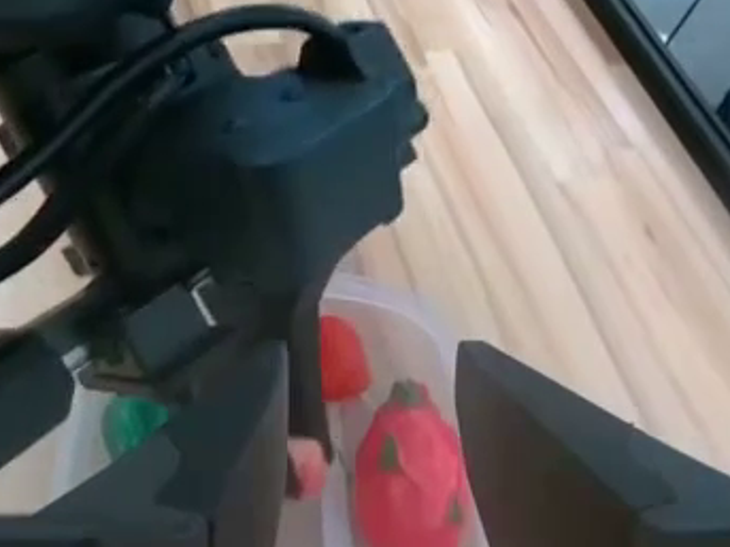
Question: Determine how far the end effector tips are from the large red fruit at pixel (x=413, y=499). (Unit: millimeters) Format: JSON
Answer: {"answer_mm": 175}

